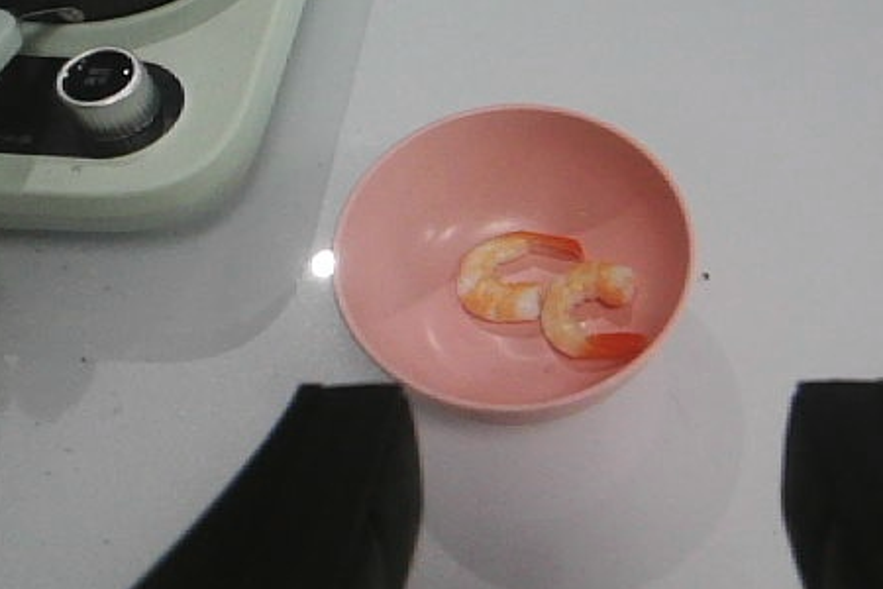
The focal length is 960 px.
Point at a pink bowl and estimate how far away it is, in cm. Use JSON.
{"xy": [503, 167], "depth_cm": 40.6}
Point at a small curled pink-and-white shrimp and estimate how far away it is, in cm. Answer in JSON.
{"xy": [495, 299], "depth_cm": 39.8}
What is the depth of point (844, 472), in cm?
9.9
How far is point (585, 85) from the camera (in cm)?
48.5
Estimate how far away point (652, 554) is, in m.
0.354
